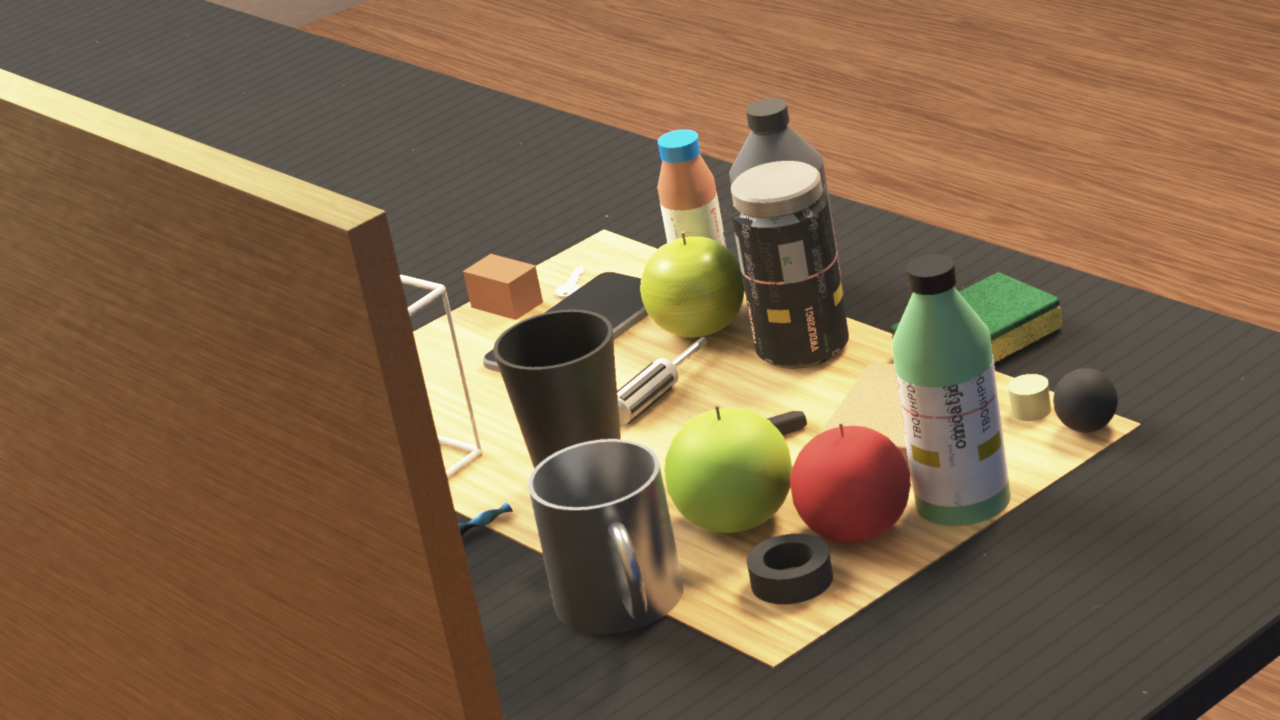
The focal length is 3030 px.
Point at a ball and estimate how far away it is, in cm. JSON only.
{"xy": [1085, 400], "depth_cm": 199.9}
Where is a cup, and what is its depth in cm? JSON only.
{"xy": [560, 379], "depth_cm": 199.4}
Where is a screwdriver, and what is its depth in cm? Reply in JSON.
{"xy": [651, 384], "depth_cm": 214.9}
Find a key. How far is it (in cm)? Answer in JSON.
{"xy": [570, 284], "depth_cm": 234.4}
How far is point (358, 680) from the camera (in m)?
1.437
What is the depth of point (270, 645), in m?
1.496
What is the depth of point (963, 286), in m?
2.241
